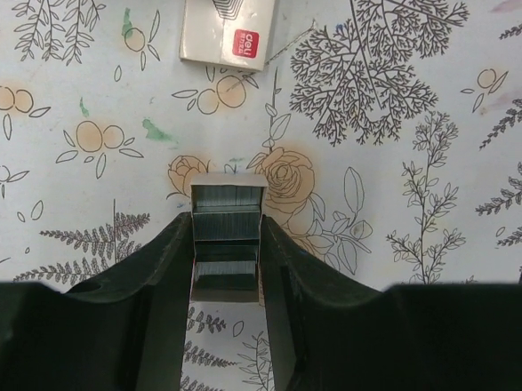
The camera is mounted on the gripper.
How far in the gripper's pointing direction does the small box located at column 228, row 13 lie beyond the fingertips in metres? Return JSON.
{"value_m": 0.036}
